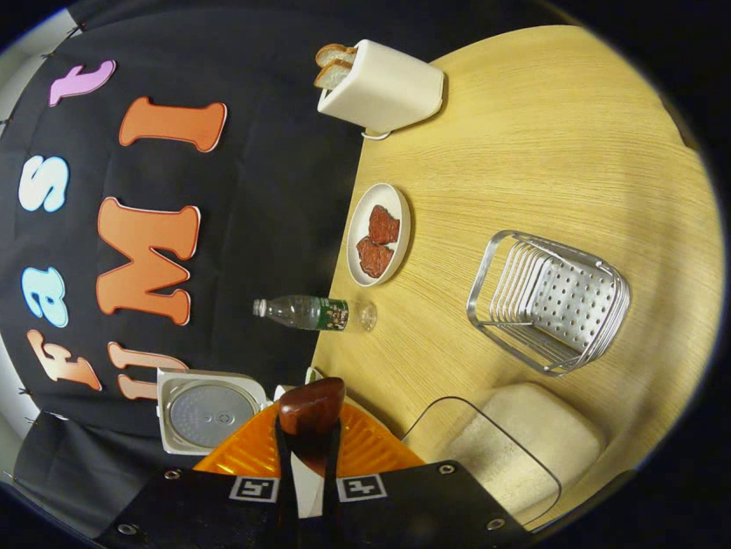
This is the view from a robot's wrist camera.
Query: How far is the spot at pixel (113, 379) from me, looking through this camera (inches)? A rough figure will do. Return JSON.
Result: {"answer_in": 24}
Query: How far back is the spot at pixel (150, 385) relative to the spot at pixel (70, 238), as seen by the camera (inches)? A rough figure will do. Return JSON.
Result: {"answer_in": 9}
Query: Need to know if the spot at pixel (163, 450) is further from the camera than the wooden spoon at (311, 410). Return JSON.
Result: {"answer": true}
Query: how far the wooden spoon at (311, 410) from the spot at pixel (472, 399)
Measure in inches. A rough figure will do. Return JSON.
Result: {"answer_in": 10}
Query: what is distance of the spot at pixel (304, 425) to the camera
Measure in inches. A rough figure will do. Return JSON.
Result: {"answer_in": 4}
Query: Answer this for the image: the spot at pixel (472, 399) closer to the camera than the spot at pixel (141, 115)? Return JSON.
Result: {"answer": true}
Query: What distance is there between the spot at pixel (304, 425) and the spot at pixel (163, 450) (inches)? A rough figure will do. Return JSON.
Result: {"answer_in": 48}
